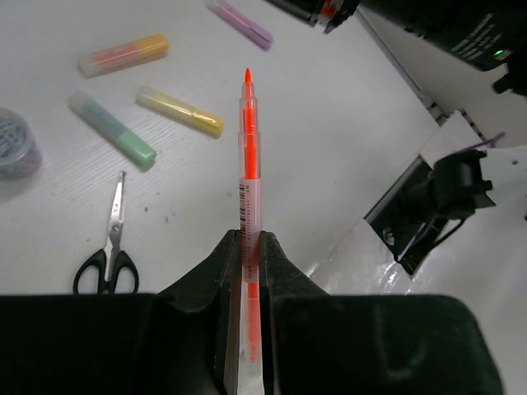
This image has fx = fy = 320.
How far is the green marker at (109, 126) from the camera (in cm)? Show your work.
Real size ≈ 12.4 cm
Endpoints: (71, 94), (153, 164)
Size in the image = √((153 − 71)² + (164 − 94)²) = 108 px
Distance = focal length × real size ÷ size in the image = 320 × 12.4 ÷ 108 = 36.7 cm
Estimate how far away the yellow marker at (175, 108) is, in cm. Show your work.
Real size ≈ 11.7 cm
Endpoints: (137, 92), (222, 129)
Size in the image = √((222 − 137)² + (129 − 92)²) = 93 px
Distance = focal length × real size ÷ size in the image = 320 × 11.7 ÷ 93 = 40.3 cm
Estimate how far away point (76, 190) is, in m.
0.361
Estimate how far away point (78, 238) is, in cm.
34.9
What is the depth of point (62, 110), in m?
0.376
